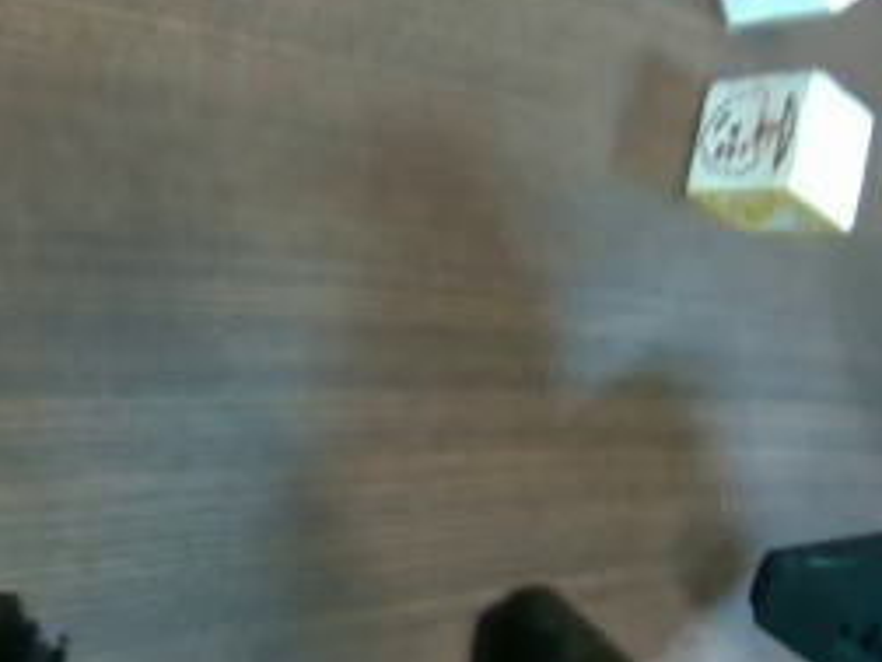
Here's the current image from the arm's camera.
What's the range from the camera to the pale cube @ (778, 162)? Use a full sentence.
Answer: The range from the camera to the pale cube @ (778, 162) is 0.27 meters.
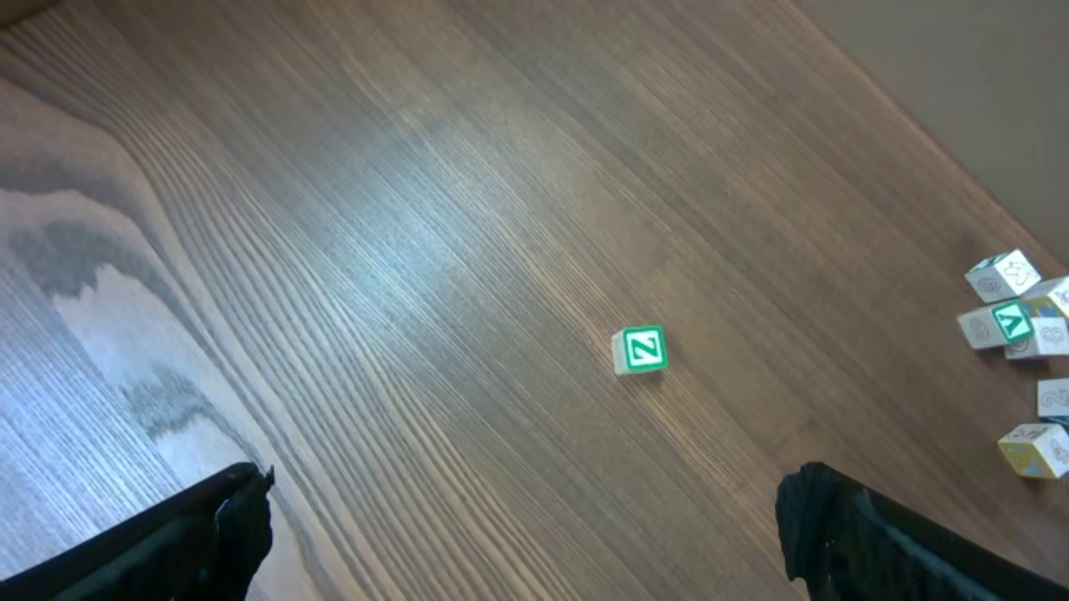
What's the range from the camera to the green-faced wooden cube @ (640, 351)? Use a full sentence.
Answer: The range from the camera to the green-faced wooden cube @ (640, 351) is 0.38 meters.
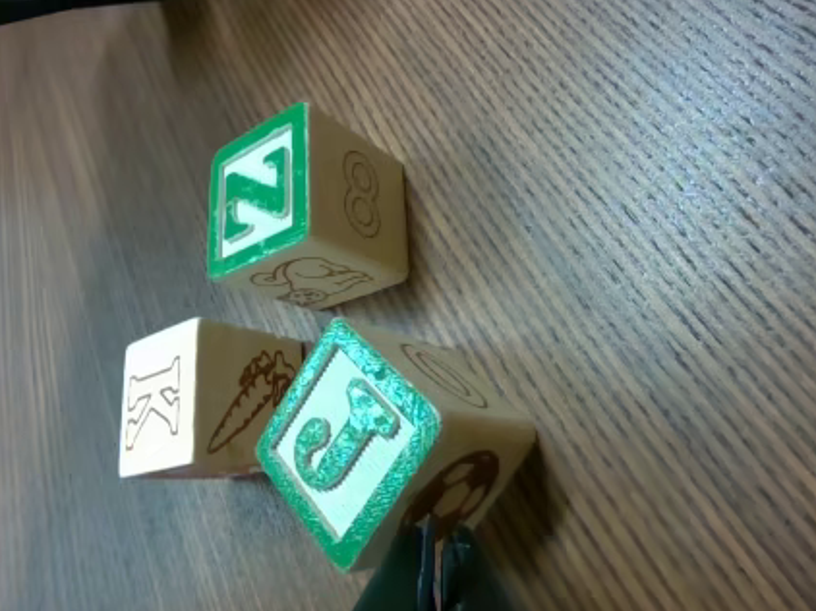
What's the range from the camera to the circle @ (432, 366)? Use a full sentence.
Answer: The range from the camera to the circle @ (432, 366) is 0.11 meters.
